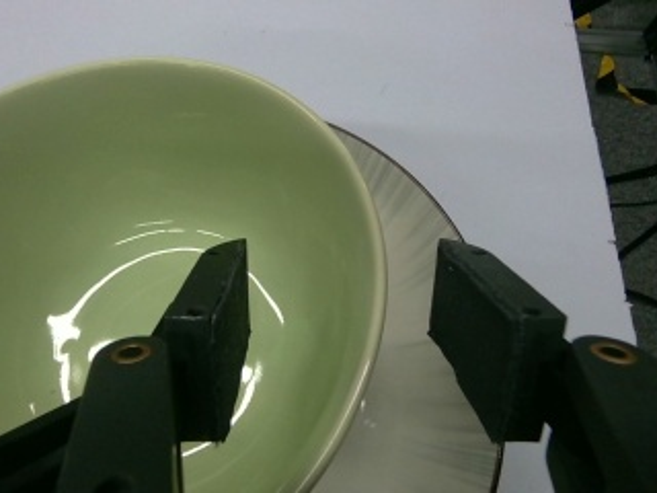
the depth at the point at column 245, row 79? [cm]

Approximately 10.9 cm

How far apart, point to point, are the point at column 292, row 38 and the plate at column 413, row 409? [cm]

Approximately 17.8 cm

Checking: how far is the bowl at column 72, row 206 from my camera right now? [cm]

Approximately 13.2 cm

